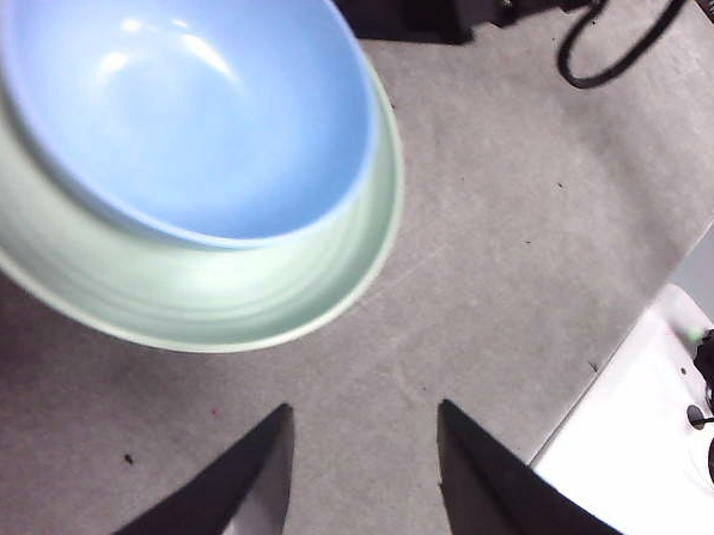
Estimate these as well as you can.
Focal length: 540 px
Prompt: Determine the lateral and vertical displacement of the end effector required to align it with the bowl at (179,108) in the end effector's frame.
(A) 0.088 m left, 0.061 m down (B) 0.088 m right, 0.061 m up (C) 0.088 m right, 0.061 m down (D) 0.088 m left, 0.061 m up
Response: D

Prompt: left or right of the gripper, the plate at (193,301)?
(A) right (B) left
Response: B

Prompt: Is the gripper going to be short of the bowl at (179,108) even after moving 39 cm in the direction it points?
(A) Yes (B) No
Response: B

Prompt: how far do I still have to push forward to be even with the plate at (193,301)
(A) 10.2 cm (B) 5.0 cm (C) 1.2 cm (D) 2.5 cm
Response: A

